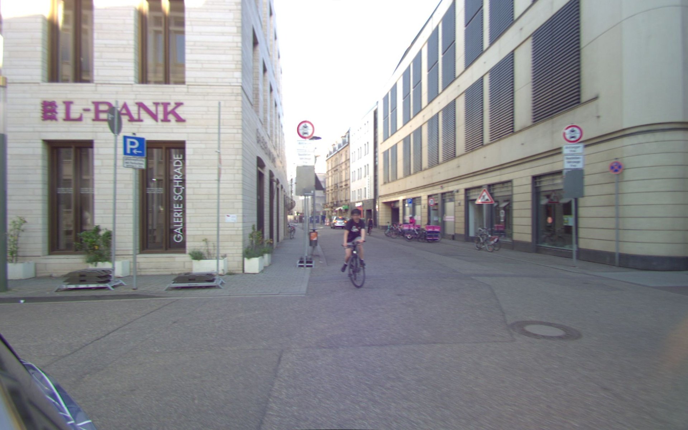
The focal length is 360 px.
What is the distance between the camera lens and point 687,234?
10334 mm

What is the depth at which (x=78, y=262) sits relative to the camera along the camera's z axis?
946 centimetres

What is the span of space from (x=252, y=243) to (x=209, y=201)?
1.57 m

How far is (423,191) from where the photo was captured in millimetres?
32197

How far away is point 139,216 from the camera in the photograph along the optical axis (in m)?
9.82

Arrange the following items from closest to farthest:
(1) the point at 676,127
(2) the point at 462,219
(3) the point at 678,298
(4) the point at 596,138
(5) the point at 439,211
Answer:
(3) the point at 678,298, (1) the point at 676,127, (4) the point at 596,138, (2) the point at 462,219, (5) the point at 439,211

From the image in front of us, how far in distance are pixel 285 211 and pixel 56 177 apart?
19219 mm

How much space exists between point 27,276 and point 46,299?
10.1ft

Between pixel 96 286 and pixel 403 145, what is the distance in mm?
33932

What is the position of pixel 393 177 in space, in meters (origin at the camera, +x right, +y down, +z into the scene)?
(6.50, -4.18, 42.11)

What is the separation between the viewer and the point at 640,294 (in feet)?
22.4

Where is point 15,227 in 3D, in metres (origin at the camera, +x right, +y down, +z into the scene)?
(-8.48, 0.36, 9.36)

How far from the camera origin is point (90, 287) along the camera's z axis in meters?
7.43

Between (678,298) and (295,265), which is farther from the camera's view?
(295,265)

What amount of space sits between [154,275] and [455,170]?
21.0 m

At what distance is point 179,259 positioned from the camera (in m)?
9.60

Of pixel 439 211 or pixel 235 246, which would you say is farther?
pixel 439 211

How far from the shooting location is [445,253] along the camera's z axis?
53.8 ft

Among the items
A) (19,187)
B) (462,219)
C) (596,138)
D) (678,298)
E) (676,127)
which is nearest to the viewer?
(678,298)

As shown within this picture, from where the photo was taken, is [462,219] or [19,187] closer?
[19,187]

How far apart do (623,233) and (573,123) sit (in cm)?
452

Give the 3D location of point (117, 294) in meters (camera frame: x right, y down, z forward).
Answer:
(-5.82, 2.06, 9.40)

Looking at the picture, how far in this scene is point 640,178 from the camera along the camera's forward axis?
1089 centimetres
